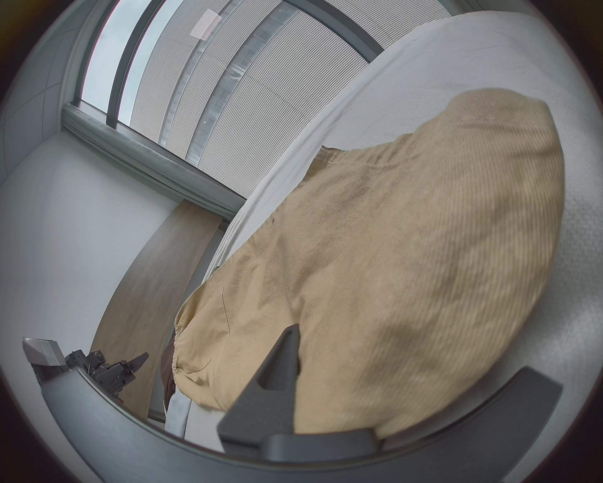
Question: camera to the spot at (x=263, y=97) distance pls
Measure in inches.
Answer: 31.1 in.

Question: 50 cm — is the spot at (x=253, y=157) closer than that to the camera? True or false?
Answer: False.

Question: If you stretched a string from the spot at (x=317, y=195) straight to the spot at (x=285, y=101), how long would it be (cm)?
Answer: 106.9 cm.

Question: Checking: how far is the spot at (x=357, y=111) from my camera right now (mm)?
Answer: 213 mm.

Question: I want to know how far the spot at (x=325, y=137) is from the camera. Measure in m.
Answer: 0.278 m.

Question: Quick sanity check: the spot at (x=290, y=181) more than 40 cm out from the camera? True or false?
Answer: False.

